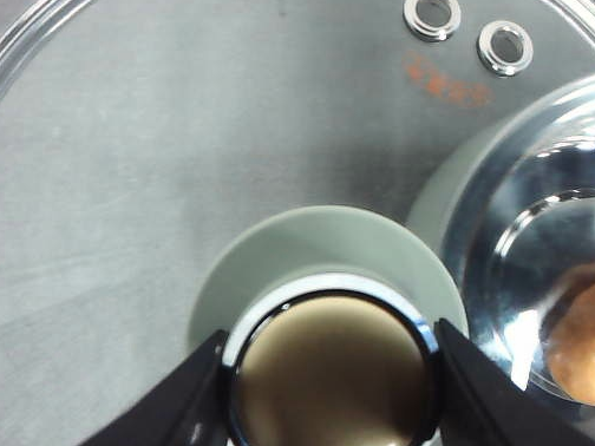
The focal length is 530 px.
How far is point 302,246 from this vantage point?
118mm

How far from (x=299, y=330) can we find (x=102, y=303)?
34.4 centimetres

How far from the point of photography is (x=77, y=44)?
42.5 centimetres

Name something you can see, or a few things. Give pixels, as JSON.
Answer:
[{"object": "round clear glass lid", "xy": [185, 140]}]

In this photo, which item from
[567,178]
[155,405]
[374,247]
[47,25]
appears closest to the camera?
[155,405]

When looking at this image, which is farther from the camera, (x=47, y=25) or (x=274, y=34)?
(x=274, y=34)

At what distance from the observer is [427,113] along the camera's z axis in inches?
15.56

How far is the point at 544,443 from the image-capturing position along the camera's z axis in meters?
0.073

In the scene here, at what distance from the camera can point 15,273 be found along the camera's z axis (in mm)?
418

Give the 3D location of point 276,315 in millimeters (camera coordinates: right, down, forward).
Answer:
(-4, 18, 102)

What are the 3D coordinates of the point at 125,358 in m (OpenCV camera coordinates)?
(-0.125, 0.099, 0.407)

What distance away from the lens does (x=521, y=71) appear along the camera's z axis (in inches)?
15.28

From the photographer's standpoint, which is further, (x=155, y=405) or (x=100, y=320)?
(x=100, y=320)

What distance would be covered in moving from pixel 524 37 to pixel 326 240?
1.131 feet

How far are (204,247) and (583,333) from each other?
25.9cm

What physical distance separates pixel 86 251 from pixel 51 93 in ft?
0.409

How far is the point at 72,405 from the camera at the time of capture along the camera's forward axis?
1.339ft

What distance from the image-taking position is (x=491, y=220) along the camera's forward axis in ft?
0.893
